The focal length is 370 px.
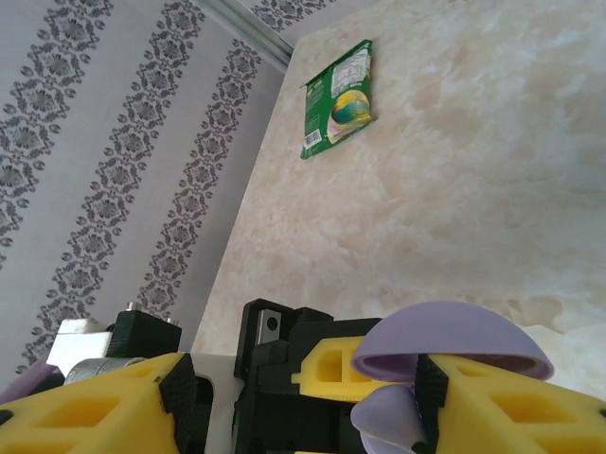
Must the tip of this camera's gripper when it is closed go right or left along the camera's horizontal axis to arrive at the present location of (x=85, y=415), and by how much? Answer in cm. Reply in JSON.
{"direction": "left", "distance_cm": 4.3}

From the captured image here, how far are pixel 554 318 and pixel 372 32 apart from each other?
481 millimetres

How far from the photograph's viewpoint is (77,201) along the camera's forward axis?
22.87 inches

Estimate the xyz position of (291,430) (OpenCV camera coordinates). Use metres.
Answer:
(-0.005, 0.080, 0.147)

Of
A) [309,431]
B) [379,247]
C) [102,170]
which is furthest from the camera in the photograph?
[102,170]

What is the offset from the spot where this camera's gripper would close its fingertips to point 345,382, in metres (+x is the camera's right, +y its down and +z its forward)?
(0.013, 0.015, 0.029)

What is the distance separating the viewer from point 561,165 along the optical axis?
0.316 m

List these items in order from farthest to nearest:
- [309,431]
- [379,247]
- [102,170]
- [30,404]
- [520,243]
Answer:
[102,170] → [379,247] → [520,243] → [309,431] → [30,404]

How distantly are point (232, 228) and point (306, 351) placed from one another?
0.641 m

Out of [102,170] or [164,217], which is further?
[164,217]

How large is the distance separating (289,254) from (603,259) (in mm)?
367

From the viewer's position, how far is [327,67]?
582 mm

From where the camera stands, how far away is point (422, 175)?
0.419 m

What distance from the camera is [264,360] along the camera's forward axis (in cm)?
14.6

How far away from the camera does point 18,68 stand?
0.520 m

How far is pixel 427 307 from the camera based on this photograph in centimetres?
9.8

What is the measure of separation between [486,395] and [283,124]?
65.5 centimetres

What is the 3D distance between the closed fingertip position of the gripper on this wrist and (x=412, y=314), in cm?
3.1

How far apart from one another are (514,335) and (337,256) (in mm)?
390

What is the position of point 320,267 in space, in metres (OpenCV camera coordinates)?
(0.023, 0.048, 0.492)

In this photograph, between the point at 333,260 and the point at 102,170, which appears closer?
the point at 333,260

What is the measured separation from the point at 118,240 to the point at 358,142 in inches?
16.76

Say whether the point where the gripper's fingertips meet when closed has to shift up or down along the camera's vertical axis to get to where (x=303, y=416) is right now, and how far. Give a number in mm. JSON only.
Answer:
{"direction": "down", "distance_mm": 41}

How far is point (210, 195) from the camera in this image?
28.46 inches

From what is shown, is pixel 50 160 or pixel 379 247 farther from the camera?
pixel 50 160

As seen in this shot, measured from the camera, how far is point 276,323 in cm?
17.1

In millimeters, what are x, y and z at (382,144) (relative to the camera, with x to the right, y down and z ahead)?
(102, -112, 481)
